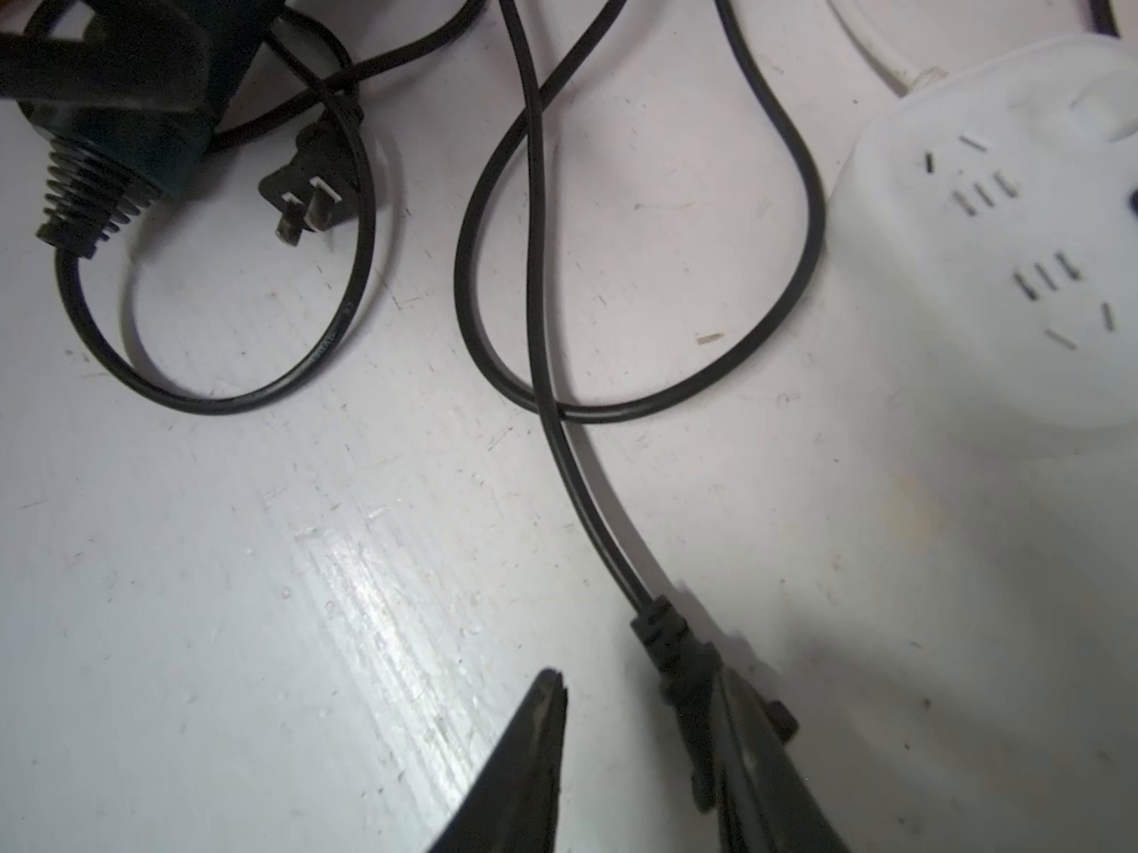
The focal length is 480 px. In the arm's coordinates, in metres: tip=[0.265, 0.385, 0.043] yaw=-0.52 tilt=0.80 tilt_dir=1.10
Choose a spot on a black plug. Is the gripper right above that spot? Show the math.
Black plug: pixel (673, 654)
Spot straight below the gripper: (647, 672)
Gap right in the image ≈ 0.006 m
Gap up in the image ≈ 0.006 m
Image right, in the arm's axes = (cos(yaw), sin(yaw)) = (cos(-0.52), sin(-0.52)) = (0.868, -0.497)
Image up, in the arm's axes = (-sin(yaw), cos(yaw)) = (0.497, 0.868)
Move = gap right × image right + gap up × image up = 0.006 × (0.868, -0.497) + 0.006 × (0.497, 0.868) = (0.008, 0.002) m
New position = tip + move = (0.265, 0.385) + (0.008, 0.002) = (0.273, 0.387) m
Length of the move = √(0.008² + 0.002²) = 0.008 m
Lined up (within 0.02 m)? 0.008 < 0.02, so yes
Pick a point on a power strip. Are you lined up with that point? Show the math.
Power strip: pixel (1030, 355)
Spot straight below the gripper: (647, 672)
Gap right in the image ≈ 0.090 m
Gap up in the image ≈ 0.066 m
Image right, in the arm's axes = (cos(yaw), sin(yaw)) = (cos(-0.52), sin(-0.52)) = (0.868, -0.497)
Image up, in the arm's axes = (-sin(yaw), cos(yaw)) = (0.497, 0.868)
Move = gap right × image right + gap up × image up = 0.090 × (0.868, -0.497) + 0.066 × (0.497, 0.868) = (0.111, 0.013) m
New position = tip + move = (0.265, 0.385) + (0.111, 0.013) = (0.376, 0.398) m
Length of the move = √(0.111² + 0.013²) = 0.112 m
Lined up (within 0.02 m)? 0.112 ≥ 0.02, so no
